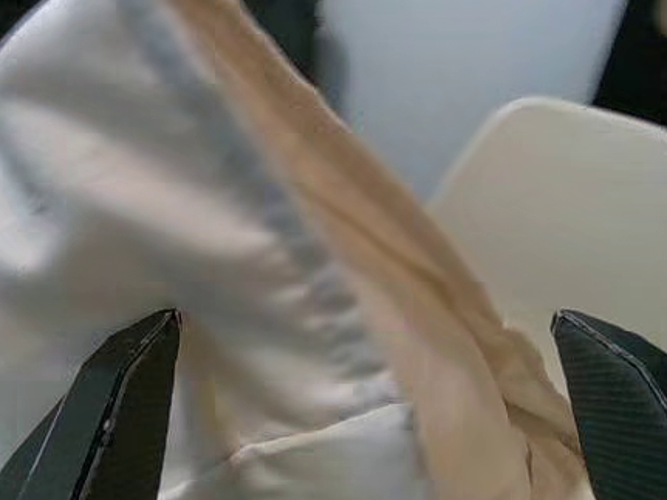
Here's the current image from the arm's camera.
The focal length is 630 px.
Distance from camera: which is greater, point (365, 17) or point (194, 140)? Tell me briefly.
Point (365, 17), by depth.
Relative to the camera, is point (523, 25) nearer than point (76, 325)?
no
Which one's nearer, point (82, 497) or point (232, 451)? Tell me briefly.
Point (82, 497), it seems.
